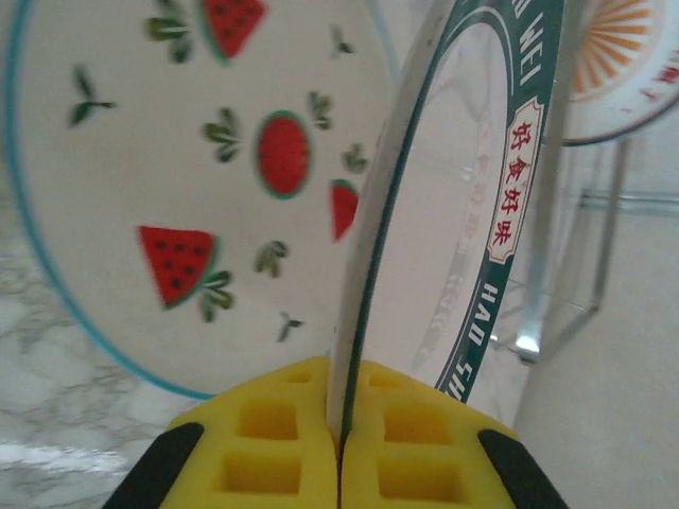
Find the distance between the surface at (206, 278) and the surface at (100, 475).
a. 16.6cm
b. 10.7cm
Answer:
b
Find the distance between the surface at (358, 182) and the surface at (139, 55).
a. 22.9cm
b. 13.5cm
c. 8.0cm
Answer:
b
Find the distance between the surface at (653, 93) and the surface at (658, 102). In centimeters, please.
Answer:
0.8cm
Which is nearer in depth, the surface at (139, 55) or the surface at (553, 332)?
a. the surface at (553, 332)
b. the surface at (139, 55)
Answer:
b
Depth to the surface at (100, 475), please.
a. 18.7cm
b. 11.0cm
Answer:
a
